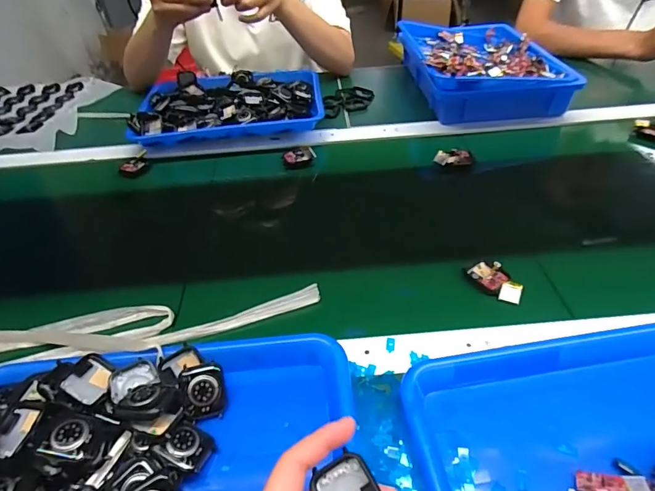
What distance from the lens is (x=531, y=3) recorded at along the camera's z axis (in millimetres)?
929

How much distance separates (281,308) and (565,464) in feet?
0.928

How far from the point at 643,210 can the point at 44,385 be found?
4.476 feet

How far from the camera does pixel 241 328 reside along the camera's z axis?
43.2 cm

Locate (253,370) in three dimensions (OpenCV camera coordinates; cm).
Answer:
(-6.8, 11.4, 38.4)

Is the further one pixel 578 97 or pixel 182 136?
pixel 578 97

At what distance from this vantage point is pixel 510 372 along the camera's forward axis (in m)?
0.366

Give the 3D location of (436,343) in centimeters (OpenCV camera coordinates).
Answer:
(10.7, 9.6, 41.1)

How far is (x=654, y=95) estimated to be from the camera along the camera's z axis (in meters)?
1.061

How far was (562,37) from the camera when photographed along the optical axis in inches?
35.78

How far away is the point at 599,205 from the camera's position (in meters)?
1.153

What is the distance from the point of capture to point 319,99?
72.5cm

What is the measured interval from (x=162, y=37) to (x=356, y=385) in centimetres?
68.7

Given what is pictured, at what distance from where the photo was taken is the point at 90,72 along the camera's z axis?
2.293m

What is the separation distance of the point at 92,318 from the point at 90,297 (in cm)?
138.1

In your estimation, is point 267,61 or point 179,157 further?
point 267,61

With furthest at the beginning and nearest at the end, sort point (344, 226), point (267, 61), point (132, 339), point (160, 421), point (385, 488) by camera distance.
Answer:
point (344, 226)
point (267, 61)
point (132, 339)
point (160, 421)
point (385, 488)

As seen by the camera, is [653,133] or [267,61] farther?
[267,61]

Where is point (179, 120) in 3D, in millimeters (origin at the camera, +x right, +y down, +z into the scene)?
(-249, -210, 704)

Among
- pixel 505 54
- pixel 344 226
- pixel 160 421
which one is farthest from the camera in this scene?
pixel 344 226

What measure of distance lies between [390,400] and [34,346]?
0.361 metres

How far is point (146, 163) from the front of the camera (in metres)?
0.674

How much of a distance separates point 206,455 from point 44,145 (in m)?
0.631
